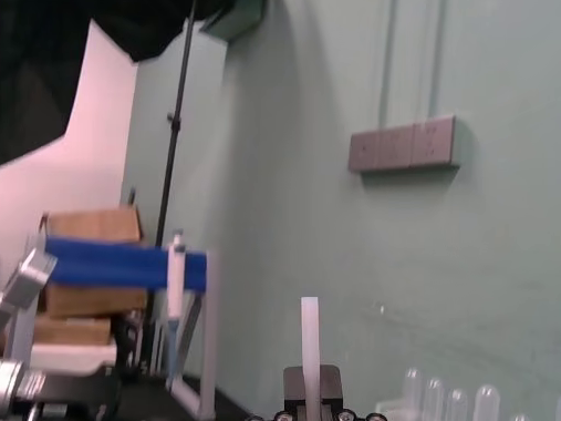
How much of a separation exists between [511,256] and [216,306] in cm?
50.0

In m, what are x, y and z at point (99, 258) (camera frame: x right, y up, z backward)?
(-0.273, -0.073, -0.655)

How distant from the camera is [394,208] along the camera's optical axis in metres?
0.912

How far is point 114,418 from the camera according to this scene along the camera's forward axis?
0.432m

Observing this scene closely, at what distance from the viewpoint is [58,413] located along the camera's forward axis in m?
0.423

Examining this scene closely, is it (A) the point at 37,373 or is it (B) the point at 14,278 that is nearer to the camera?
(B) the point at 14,278

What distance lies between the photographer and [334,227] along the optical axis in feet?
3.462

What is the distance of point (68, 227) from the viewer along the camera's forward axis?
1750 millimetres

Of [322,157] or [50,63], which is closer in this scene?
[322,157]

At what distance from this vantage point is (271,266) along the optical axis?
4.076 feet

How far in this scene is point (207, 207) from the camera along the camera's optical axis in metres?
1.634

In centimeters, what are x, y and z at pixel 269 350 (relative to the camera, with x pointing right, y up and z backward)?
(-3.1, -38.8, -119.6)

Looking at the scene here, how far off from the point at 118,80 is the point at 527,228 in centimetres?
258.7

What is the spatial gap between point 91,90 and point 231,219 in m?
1.680

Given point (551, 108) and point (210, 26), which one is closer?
point (551, 108)

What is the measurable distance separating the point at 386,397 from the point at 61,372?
638 mm

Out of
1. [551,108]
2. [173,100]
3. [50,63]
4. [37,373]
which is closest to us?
[37,373]

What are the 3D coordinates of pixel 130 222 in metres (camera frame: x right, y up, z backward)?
(-0.635, -0.050, -1.841)

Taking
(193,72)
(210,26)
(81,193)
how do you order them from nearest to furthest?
(210,26) → (193,72) → (81,193)

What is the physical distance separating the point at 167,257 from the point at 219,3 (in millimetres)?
981

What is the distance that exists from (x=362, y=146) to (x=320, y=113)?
0.249 meters

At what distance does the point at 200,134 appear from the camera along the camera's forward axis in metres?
1.774

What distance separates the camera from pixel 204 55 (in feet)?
6.112
